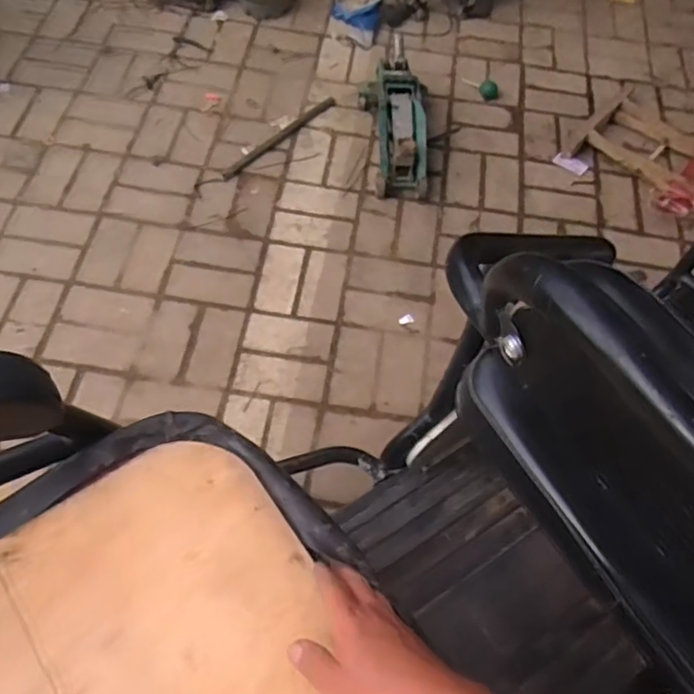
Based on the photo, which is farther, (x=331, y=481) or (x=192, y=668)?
(x=331, y=481)

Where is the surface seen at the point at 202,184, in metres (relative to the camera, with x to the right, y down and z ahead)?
(-0.351, -0.392, 1.526)

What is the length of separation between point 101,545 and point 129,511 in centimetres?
3.3

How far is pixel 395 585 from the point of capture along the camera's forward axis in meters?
0.958

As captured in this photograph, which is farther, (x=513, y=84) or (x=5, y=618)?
(x=513, y=84)

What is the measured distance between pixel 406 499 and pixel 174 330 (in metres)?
0.638

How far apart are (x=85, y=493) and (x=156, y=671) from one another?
159 mm

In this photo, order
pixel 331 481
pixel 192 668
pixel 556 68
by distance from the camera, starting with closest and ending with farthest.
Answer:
pixel 192 668 → pixel 331 481 → pixel 556 68

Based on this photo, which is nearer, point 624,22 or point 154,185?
point 154,185

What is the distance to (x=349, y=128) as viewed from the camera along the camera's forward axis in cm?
164.6

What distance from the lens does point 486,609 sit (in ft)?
3.009

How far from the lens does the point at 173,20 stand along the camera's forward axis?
1.815m

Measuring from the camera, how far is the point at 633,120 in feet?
5.636

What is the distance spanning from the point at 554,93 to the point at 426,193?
0.569m

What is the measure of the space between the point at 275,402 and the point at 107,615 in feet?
2.578

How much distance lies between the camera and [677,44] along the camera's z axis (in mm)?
1896

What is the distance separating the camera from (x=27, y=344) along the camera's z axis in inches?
50.68

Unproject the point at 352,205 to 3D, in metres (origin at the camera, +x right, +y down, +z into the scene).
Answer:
(0.013, -0.344, 1.531)

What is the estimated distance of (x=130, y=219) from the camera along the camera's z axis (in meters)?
1.458

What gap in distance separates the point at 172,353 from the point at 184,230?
0.317 metres

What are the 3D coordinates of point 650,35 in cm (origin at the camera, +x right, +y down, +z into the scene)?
(91.9, -94.4, 191.0)

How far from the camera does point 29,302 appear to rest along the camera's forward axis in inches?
52.95

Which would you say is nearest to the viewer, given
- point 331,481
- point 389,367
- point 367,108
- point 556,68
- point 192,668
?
point 192,668
